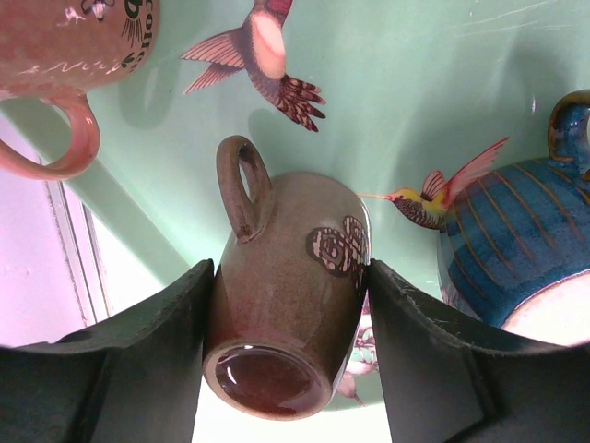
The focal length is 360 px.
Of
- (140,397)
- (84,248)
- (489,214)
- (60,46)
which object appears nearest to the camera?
(140,397)

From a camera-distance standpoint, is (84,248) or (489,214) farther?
(84,248)

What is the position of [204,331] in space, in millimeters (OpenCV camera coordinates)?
(-31, 36, 119)

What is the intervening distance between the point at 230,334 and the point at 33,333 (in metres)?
0.24

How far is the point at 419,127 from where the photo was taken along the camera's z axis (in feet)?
0.48

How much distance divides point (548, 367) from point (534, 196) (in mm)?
93

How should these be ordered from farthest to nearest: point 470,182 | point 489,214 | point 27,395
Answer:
point 470,182 → point 489,214 → point 27,395

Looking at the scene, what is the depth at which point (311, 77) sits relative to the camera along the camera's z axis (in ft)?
0.47

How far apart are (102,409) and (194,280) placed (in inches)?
2.31

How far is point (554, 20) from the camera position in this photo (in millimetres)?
122

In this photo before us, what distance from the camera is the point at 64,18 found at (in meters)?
0.10

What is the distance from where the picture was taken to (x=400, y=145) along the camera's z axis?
0.15 m

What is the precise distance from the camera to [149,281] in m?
0.23

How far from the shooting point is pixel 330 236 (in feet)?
0.44

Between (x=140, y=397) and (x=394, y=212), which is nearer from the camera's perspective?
(x=140, y=397)

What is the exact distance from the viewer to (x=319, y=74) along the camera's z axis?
143 mm

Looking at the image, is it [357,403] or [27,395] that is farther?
[357,403]

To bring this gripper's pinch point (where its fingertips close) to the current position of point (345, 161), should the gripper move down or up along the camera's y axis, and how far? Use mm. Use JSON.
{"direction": "up", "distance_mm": 45}

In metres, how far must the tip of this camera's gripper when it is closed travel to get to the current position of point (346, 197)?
0.04

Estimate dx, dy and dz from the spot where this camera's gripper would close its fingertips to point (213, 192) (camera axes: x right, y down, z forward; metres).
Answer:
(-0.040, -0.034, 0.030)

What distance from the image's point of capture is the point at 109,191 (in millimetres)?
182

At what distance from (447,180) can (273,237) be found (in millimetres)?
84

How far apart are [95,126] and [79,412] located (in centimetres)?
12.5

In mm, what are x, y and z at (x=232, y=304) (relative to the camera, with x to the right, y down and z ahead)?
(-21, 26, 116)

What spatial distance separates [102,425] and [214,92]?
0.422ft

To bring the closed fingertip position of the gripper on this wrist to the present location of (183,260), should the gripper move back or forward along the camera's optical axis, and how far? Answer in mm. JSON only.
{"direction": "forward", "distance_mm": 57}

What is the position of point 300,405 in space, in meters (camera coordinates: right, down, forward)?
(0.001, 0.060, 0.118)
